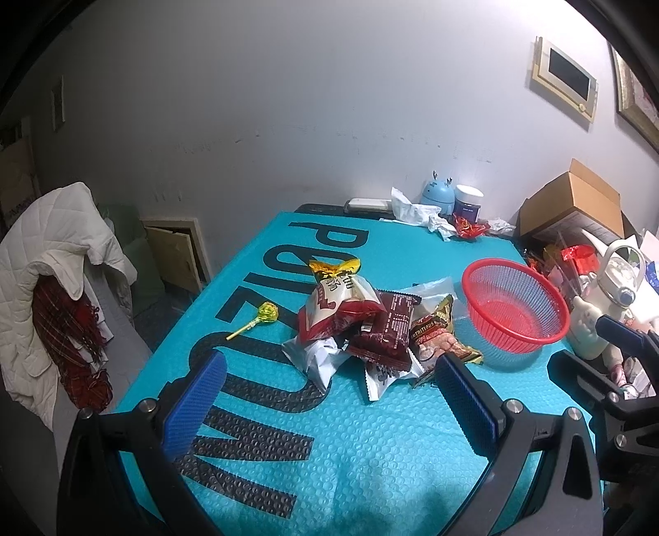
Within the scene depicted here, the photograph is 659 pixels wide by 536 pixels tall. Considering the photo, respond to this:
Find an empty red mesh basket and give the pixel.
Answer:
(514, 309)

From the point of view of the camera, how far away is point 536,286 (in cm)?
30.5

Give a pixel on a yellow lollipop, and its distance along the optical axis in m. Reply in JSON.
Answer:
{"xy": [263, 315], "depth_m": 0.307}

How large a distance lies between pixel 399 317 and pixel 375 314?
26 millimetres

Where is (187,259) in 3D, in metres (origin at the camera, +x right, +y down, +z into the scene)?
(-0.576, -0.079, 0.919)

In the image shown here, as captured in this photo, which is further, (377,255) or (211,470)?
(377,255)

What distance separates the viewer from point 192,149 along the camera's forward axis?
67.4 centimetres

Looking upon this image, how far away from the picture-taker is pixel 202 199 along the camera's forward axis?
0.782m

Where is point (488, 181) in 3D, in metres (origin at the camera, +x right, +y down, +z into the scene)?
(0.413, -0.252, 0.521)

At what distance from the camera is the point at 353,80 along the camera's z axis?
1.549ft

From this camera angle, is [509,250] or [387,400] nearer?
[387,400]

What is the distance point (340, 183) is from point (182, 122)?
0.583 m

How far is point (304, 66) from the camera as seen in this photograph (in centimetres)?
47.0

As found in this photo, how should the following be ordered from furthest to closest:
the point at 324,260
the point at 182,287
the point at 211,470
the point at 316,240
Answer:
the point at 182,287 → the point at 316,240 → the point at 324,260 → the point at 211,470

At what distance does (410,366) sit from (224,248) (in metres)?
0.833

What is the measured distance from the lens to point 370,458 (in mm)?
184

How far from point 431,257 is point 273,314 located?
30.9 cm

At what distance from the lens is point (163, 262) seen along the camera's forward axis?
38.24 inches

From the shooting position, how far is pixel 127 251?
0.776m

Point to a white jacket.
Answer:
(49, 268)
